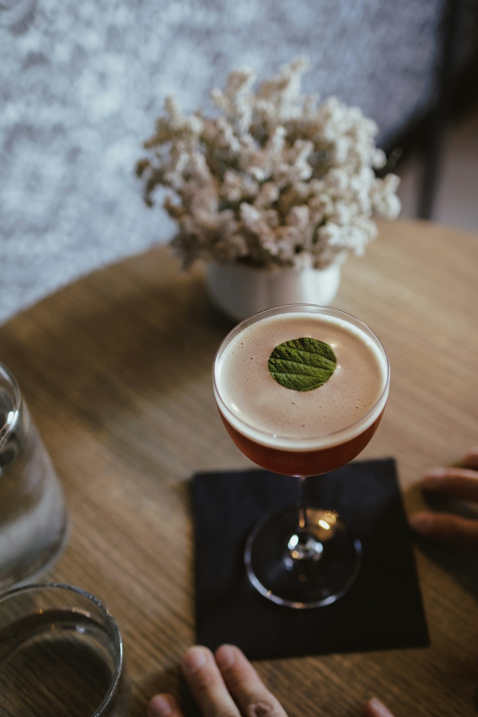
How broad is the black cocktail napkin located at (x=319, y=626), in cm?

about 12.8 cm

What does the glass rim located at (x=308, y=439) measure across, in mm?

about 86 mm

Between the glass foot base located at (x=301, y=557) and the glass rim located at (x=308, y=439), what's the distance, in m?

about 0.136 m

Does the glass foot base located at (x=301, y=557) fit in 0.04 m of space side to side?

no

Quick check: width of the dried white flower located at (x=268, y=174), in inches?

about 6.5 in

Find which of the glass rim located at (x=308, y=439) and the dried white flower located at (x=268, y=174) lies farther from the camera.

the dried white flower

